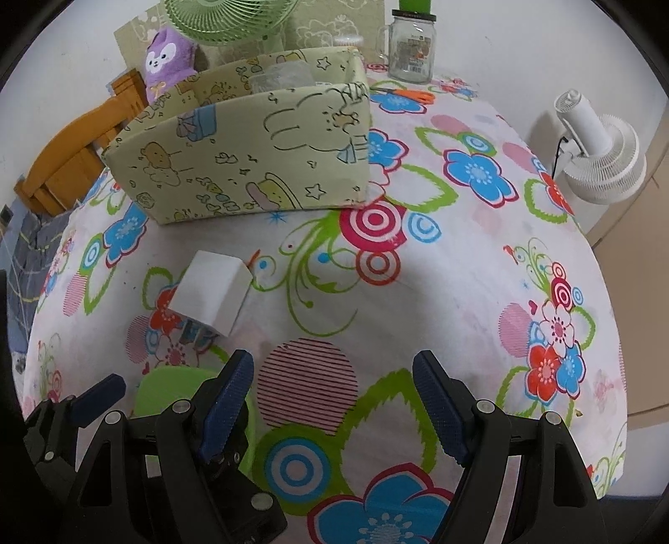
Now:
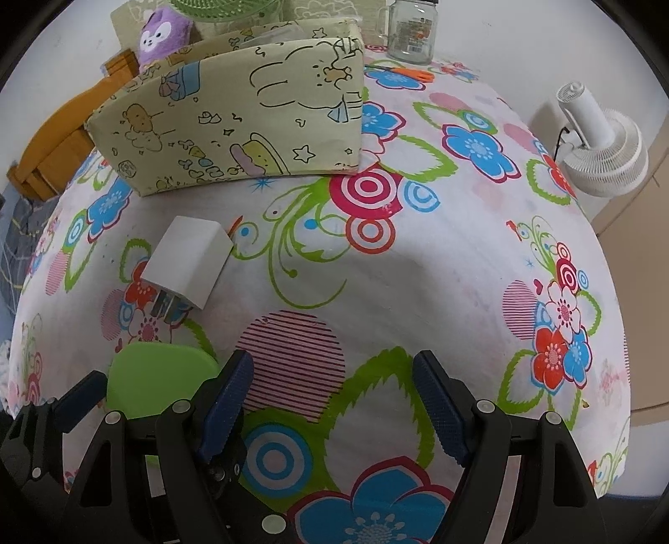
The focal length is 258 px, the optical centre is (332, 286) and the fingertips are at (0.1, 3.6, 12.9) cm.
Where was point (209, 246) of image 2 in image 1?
[232, 282]
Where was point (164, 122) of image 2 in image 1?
[183, 160]
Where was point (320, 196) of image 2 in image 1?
[331, 230]
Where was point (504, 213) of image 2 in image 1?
[502, 238]
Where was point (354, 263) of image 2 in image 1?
[364, 294]
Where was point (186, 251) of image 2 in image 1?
[211, 286]
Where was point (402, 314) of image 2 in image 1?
[407, 339]
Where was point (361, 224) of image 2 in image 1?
[369, 257]
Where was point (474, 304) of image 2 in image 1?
[472, 327]
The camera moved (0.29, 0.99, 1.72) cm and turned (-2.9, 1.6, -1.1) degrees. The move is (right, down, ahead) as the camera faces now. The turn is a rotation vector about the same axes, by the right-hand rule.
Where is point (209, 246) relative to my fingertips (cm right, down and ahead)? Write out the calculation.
Same point in image 1: (232, 282)
Lens distortion: too large to triangulate
Estimated depth ≈ 12.6 cm
Right of the camera ≈ -6.6 cm
Down from the camera ≈ -2.1 cm
Offset = (right, down, depth) − fingertips = (-6.6, -2.1, 12.6) − (0.1, 3.6, 12.9) = (-6.7, -5.7, -0.3) cm
Would closing now pinch that exact spot? no
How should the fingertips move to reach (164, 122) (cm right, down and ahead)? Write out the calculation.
Same point in image 1: (183, 160)
Lens distortion: too large to triangulate
Estimated depth ≈ 10.9 cm
Right of the camera ≈ -10.3 cm
Down from the camera ≈ -10.1 cm
Offset = (right, down, depth) − fingertips = (-10.3, -10.1, 10.9) − (0.1, 3.6, 12.9) = (-10.4, -13.7, -2.0) cm
Would closing now pinch that exact spot? no
